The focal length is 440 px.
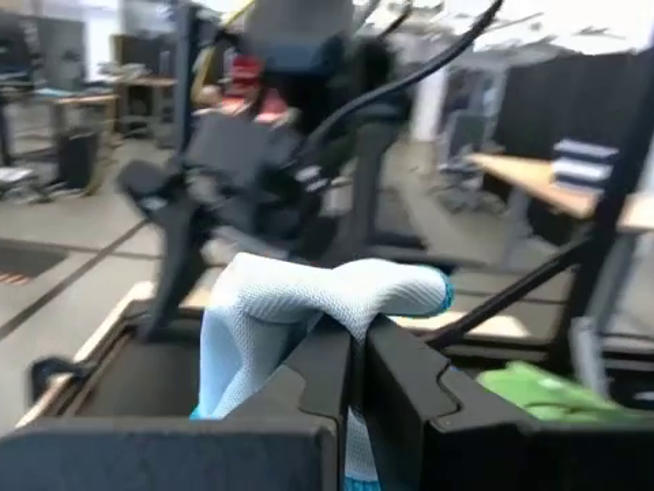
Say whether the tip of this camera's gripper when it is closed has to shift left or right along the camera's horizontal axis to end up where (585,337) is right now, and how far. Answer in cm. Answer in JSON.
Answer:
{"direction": "right", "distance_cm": 40.7}

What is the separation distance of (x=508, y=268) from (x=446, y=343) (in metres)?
2.813

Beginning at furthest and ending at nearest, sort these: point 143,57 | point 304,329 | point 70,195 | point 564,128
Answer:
point 143,57, point 70,195, point 564,128, point 304,329

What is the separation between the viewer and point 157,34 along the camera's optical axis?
481.4 cm

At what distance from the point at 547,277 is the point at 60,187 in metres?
4.283

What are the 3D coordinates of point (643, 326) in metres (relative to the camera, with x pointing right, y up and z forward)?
(1.942, -0.499, 2.741)

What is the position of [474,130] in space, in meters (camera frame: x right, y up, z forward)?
(1.447, 1.128, 4.381)

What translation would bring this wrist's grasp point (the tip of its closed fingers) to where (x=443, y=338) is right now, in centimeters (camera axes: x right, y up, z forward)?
(18.6, -13.5, 62.8)

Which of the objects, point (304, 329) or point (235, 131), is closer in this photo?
point (304, 329)

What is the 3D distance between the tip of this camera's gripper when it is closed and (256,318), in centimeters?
2.5

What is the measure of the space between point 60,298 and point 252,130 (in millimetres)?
2593

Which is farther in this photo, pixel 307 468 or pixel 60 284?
pixel 60 284

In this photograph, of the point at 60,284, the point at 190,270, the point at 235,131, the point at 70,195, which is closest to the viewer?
the point at 235,131

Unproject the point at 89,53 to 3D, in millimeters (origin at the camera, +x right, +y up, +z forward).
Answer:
(-2470, 1987, 4492)

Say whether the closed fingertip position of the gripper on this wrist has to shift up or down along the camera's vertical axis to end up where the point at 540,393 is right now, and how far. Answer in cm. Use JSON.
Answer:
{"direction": "down", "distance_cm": 18.6}

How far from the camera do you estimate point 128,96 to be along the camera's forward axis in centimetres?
486.9

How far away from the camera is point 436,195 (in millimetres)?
4620

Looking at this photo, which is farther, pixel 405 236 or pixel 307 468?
pixel 405 236

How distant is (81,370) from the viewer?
0.568 meters

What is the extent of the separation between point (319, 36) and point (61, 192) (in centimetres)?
440.3

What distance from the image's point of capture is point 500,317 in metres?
0.915

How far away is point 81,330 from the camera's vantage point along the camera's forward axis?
2.111 m

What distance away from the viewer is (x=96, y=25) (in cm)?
446.7

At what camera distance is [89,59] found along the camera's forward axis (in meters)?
4.502

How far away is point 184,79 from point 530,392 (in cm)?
92.7

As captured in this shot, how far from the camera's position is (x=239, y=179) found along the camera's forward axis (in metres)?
0.230

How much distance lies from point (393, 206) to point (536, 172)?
1.987 metres
